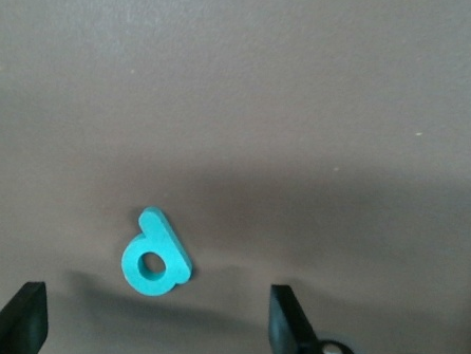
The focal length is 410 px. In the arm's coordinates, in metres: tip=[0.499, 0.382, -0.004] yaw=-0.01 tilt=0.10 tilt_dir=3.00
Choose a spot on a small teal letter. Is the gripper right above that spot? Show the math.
Small teal letter: pixel (156, 240)
Spot straight below the gripper: (161, 296)
Gap right in the picture ≈ 0.000 m
Gap up in the picture ≈ 0.025 m
Picture right, in the arm's axes = (cos(yaw), sin(yaw)) = (cos(-0.01), sin(-0.01)) = (1.000, -0.010)
Picture up, in the arm's axes = (-sin(yaw), cos(yaw)) = (0.010, 1.000)
Move = gap right × picture right + gap up × picture up = 0.000 × (1.000, -0.010) + 0.025 × (0.010, 1.000) = (0.000, 0.025) m
Goal = tip + move = (0.499, 0.382) + (0.000, 0.025) = (0.499, 0.407) m
Distance to move = √(0.000² + 0.025²) = 0.025 m
Lined up (within 0.02 m)? 0.025 ≥ 0.02, so no
